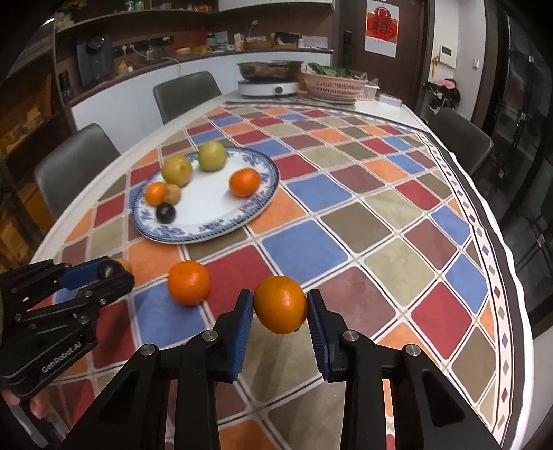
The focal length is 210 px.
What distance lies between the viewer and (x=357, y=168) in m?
0.324

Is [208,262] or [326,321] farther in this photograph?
[208,262]

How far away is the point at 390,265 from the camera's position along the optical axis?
0.202m

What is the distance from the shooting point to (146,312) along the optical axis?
168mm

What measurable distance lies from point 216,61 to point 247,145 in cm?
155.6

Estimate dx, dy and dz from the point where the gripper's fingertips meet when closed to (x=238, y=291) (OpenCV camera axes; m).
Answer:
(-0.039, 0.012, 0.057)

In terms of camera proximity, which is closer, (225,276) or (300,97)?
(225,276)

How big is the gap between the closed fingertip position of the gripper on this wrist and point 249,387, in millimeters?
80

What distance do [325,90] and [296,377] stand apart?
0.756 m

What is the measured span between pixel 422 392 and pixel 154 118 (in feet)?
4.501

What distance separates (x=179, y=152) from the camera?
38.0 centimetres

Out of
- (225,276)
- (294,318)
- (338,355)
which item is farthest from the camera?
(225,276)

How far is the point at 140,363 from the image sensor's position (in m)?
0.050

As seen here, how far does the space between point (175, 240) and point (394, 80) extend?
2.447 meters

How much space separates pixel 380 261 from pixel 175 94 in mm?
985

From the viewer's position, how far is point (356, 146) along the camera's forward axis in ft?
1.249

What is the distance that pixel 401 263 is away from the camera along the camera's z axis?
203 mm

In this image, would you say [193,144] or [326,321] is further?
[193,144]

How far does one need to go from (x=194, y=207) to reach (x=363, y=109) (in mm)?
673

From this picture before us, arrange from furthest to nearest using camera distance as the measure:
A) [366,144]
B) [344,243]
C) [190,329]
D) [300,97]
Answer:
[300,97] > [366,144] > [344,243] > [190,329]

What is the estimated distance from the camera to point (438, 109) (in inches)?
49.03

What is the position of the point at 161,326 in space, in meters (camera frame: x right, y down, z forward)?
(-0.108, 0.080, 0.161)

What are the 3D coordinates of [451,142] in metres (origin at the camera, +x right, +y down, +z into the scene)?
(0.563, -0.315, 0.477)

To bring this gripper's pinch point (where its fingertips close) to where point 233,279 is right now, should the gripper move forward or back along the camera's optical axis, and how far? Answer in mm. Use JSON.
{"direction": "forward", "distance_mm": 65}

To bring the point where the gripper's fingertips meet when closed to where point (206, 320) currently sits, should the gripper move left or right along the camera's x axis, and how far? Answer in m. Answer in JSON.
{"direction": "left", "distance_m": 0.065}

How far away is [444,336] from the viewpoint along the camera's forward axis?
145 mm

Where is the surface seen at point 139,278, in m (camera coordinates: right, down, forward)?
(-0.152, 0.043, 0.192)
